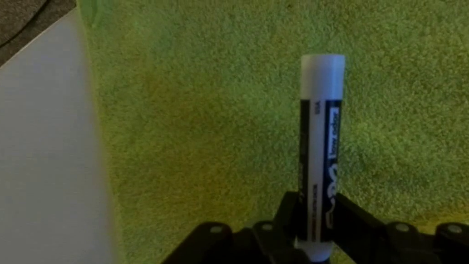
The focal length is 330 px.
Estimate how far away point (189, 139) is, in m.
0.212
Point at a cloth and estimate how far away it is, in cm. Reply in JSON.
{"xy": [195, 59], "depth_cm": 20.6}
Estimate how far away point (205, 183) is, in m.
0.212
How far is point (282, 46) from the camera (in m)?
0.192
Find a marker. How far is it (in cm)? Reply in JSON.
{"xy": [323, 66], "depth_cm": 13.3}
